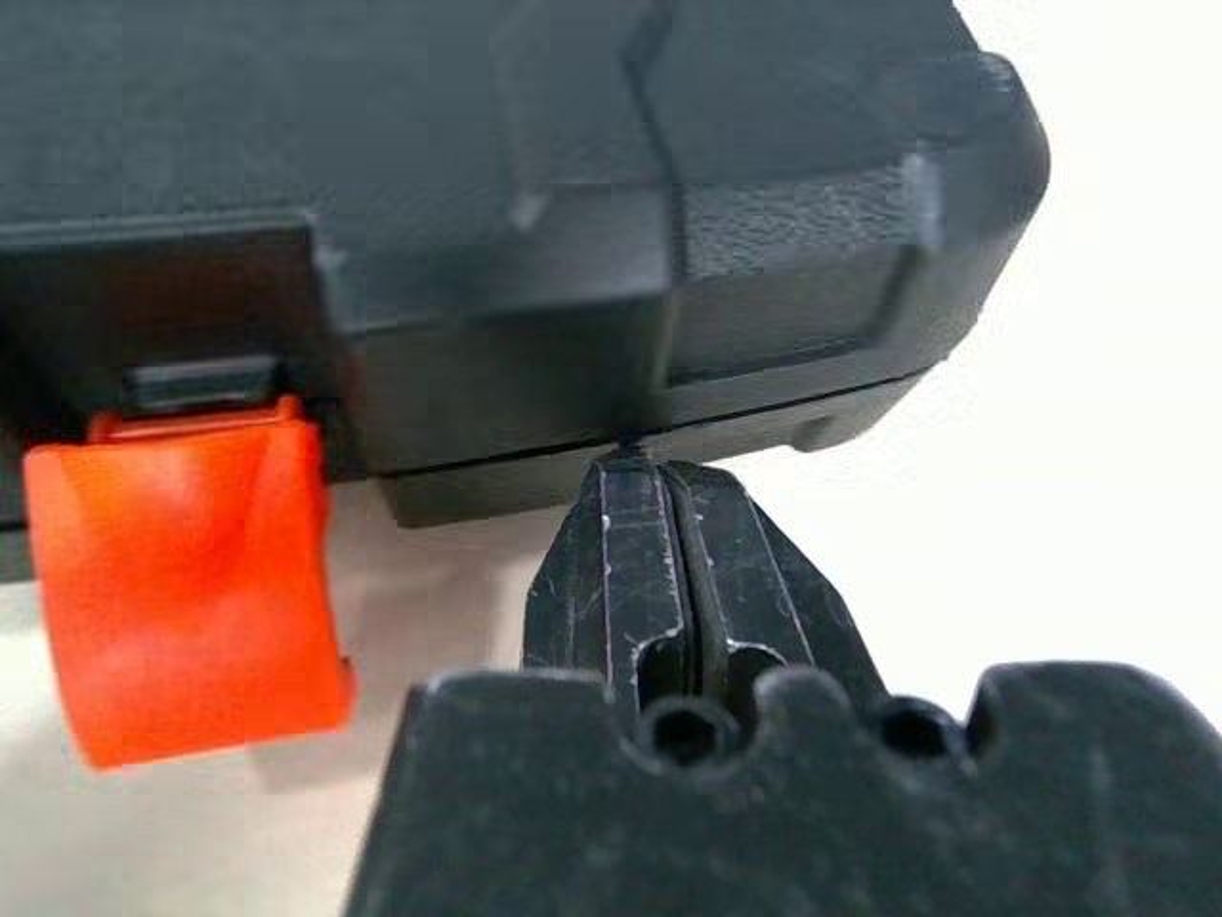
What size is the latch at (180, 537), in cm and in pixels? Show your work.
Physical span ≈ 3.6 cm
Endpoints: (163, 421), (213, 752)
Apparent span = √((213 - 163)² + (752 - 421)²) = 335 px
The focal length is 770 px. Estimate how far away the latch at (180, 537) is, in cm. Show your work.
Depth = focal length · physical span / apparent span = 770 · 3.6 / 335 = 8.3 cm
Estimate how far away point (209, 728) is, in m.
0.081
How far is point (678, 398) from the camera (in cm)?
9.5
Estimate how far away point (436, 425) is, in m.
0.088
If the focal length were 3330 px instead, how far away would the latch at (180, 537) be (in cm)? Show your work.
Depth = focal length · physical span / apparent span = 3330 · 3.6 / 335 = 35.8 cm
